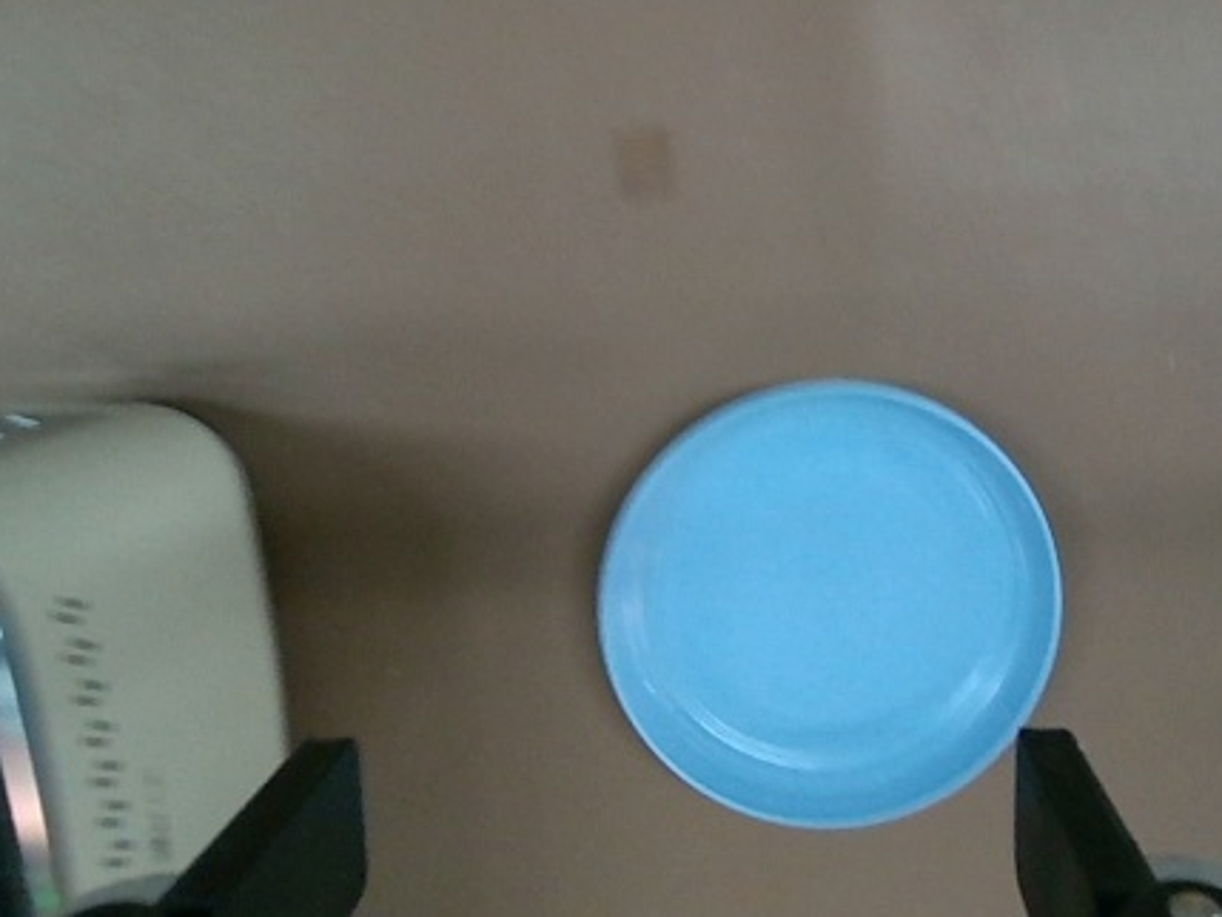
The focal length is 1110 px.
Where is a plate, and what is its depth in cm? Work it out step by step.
Pixel: (830, 582)
Edge pixels: (671, 764), (993, 441)
Size in the image = √((993 - 671)² + (764 - 441)²) = 456 px
Physical size ≈ 19.9 cm
Depth = focal length × physical size / size in the image = 1110 × 19.9 / 456 = 48.4 cm
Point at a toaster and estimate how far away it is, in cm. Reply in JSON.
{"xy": [64, 690], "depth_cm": 32.1}
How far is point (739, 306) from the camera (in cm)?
47.8
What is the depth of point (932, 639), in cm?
49.5
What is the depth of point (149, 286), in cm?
46.2
